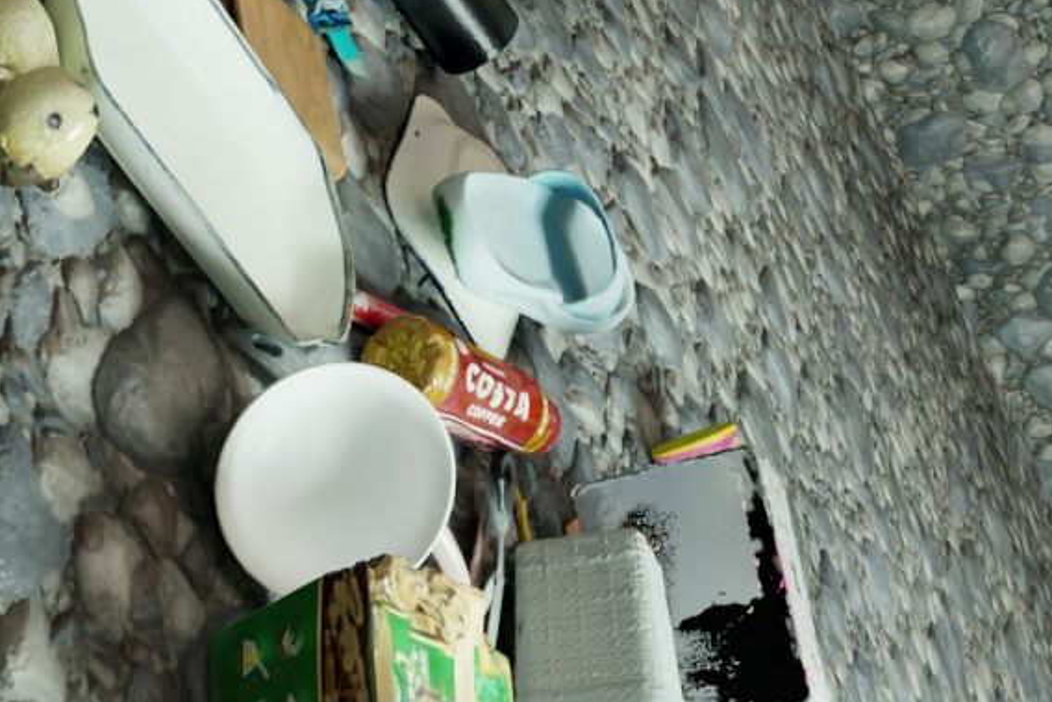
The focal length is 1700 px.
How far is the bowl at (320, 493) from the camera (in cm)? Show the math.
Edges: (214, 481), (456, 481)
Real size parallel to the image plane ≈ 11.9 cm
Apparent size = 456 - 214 = 242 px
Distance = focal length · real size / apparent size = 1700 · 11.9 / 242 = 83.6 cm
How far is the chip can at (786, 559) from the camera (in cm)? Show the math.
Edges: (655, 444), (820, 668)
Real size parallel to the image plane ≈ 22.1 cm
Apparent size = √((820 - 655)² + (668 - 444)²) = 278 px
Distance = focal length · real size / apparent size = 1700 · 22.1 / 278 = 135.1 cm
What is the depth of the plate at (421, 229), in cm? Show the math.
Edges: (418, 96), (503, 358)
Real size parallel to the image plane ≈ 19.0 cm
Apparent size = √((503 - 418)² + (358 - 96)²) = 275 px
Distance = focal length · real size / apparent size = 1700 · 19.0 / 275 = 117.5 cm
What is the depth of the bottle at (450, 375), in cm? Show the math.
Edges: (368, 338), (558, 441)
Real size parallel to the image plane ≈ 13.3 cm
Apparent size = √((558 - 368)² + (441 - 338)²) = 216 px
Distance = focal length · real size / apparent size = 1700 · 13.3 / 216 = 104.7 cm
